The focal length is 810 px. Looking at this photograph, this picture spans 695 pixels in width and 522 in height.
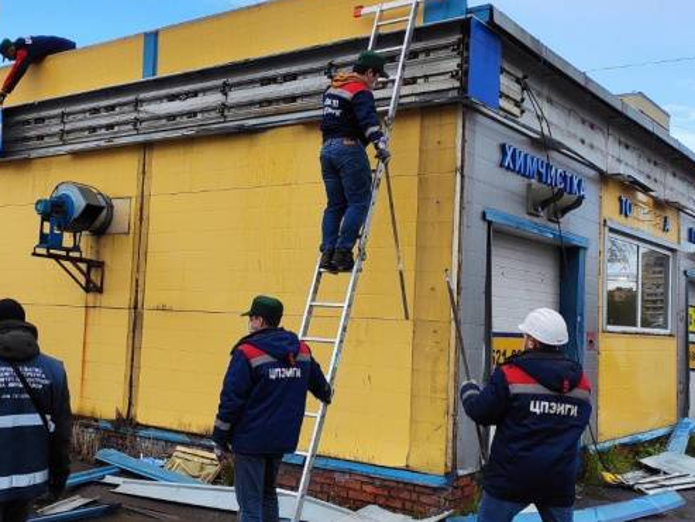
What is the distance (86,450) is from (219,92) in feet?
13.3

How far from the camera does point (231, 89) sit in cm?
809

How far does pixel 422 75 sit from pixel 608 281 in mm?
4138

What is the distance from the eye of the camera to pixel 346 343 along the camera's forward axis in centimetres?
719

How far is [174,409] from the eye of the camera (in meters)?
8.19

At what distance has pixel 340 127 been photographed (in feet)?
20.3

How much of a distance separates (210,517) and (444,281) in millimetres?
2757

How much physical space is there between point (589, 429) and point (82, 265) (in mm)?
5943

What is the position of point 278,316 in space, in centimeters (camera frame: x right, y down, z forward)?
(-45, 36, 525)

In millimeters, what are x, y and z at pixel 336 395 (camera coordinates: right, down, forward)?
(-101, 1189, 7167)

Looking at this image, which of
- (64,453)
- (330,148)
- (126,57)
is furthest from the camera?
(126,57)

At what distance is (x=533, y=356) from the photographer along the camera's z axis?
184 inches

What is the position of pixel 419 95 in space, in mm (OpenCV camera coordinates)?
(611, -1413, 6945)

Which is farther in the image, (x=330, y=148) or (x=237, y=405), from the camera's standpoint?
(x=330, y=148)

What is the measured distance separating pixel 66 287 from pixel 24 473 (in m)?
5.53

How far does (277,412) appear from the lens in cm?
502

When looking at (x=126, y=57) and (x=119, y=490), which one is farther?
(x=126, y=57)

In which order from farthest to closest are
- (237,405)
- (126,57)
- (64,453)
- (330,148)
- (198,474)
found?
1. (126,57)
2. (198,474)
3. (330,148)
4. (237,405)
5. (64,453)

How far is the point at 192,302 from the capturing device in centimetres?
823

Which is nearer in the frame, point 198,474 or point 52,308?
point 198,474

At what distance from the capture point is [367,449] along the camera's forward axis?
6.94 metres

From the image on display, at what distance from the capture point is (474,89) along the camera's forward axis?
6813 millimetres

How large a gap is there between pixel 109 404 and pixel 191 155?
2825mm
